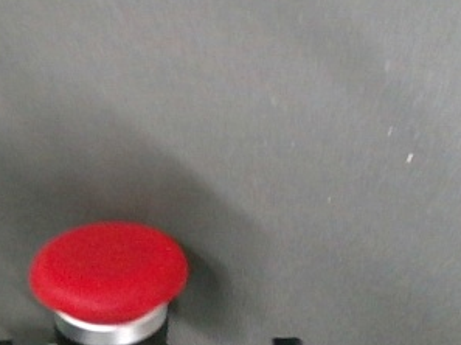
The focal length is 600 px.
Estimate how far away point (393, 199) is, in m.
0.163
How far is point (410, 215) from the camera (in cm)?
16.5
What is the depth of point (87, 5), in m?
0.151
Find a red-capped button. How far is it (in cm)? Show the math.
Position in the image: (107, 272)
Edges: (30, 273), (187, 273)
Size in pixels = 187 - 30 = 157 px
True size ≈ 3.8 cm
Depth = focal length * true size / size in pixels = 600 * 3.8 / 157 = 14.5 cm
